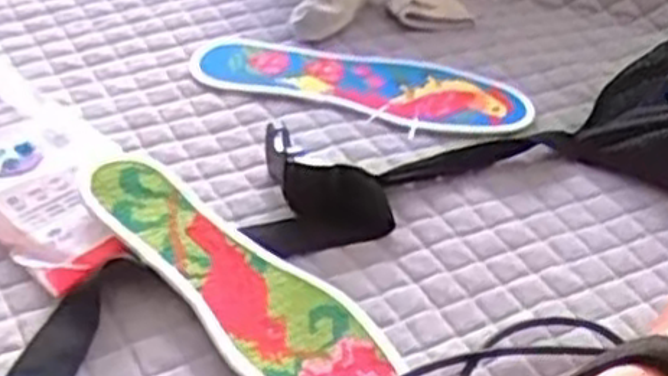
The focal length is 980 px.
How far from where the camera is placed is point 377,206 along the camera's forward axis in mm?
586

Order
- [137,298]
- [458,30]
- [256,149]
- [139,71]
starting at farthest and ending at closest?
[458,30], [139,71], [256,149], [137,298]

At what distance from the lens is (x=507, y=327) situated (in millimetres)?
532

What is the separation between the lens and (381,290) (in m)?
0.554

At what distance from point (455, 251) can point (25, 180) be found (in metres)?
0.260

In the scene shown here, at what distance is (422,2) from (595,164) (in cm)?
23.6

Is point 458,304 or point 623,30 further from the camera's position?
point 623,30

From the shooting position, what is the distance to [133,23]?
2.524 feet

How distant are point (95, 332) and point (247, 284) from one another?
0.278 ft

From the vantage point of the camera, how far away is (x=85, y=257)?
1.790ft

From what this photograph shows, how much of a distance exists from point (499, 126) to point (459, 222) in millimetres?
111

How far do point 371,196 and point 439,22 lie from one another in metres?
0.266

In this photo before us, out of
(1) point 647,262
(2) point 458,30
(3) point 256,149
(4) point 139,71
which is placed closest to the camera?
(1) point 647,262

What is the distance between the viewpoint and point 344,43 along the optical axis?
2.507 feet

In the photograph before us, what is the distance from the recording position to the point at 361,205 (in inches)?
22.96

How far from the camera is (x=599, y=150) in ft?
2.191

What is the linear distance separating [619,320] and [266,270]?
202 mm

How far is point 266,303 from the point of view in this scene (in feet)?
1.750

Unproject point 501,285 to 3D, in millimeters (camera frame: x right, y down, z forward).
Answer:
(97, 57, 564)

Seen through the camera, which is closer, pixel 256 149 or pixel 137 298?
pixel 137 298

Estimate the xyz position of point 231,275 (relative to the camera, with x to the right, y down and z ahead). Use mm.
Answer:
(-57, 49, 546)

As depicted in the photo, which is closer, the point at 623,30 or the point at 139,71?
the point at 139,71

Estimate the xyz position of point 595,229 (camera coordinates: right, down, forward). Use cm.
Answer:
(16.4, 2.6, 61.3)
